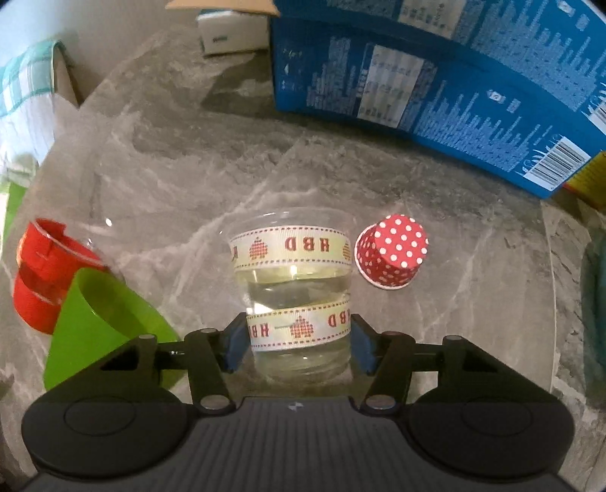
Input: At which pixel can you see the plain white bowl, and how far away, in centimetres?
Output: I can't spot any plain white bowl.
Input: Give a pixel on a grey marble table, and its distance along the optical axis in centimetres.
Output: (152, 182), 21 centimeters
